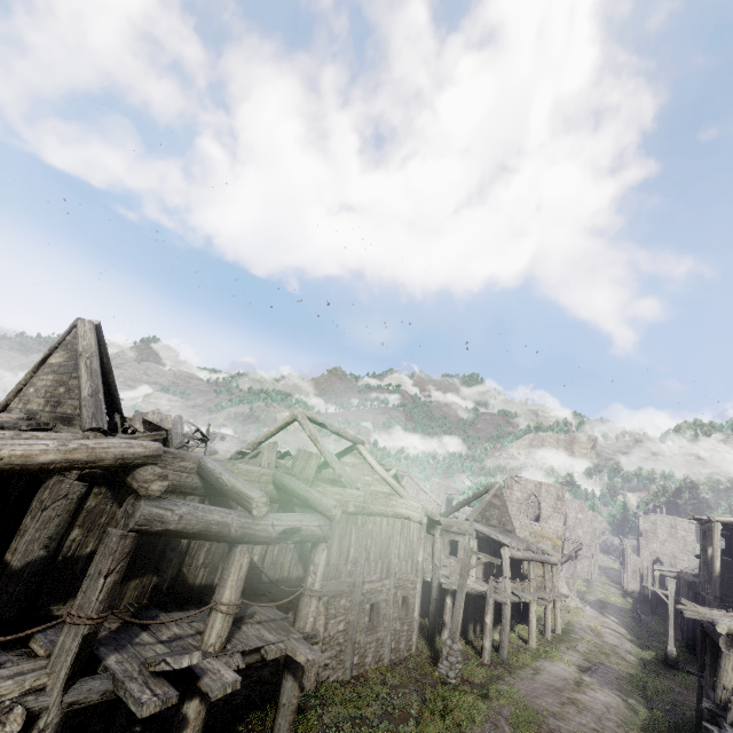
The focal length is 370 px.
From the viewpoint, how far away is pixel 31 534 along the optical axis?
620 cm

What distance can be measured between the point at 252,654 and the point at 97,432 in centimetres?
528

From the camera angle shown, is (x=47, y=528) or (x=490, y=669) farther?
(x=490, y=669)

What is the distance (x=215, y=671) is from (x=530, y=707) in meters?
13.4

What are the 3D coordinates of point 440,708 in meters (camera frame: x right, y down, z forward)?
(2.30, 10.64, 11.41)

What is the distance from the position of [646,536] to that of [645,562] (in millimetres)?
6779

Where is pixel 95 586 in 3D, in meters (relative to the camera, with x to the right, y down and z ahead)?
(-3.70, 3.01, 5.00)

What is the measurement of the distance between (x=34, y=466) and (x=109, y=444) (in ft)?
2.87

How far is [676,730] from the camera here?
14.3 metres

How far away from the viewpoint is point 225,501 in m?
9.07

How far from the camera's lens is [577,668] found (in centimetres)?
1959

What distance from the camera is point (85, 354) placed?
9367mm

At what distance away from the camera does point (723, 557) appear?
30.9 metres

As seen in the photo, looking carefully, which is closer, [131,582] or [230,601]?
[230,601]

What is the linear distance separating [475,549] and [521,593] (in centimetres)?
363

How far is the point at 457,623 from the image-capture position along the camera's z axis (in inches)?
580

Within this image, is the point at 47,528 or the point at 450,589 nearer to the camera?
the point at 47,528

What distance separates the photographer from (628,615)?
38.1 m

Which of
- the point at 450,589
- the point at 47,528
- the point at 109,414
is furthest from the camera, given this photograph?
the point at 450,589

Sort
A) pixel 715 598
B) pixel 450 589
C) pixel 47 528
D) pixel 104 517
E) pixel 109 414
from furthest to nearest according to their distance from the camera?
pixel 715 598
pixel 450 589
pixel 109 414
pixel 104 517
pixel 47 528

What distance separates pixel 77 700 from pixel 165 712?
4.16m

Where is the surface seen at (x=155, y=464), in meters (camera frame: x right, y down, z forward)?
(-3.45, 1.60, 5.98)

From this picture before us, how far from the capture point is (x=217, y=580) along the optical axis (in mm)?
8734
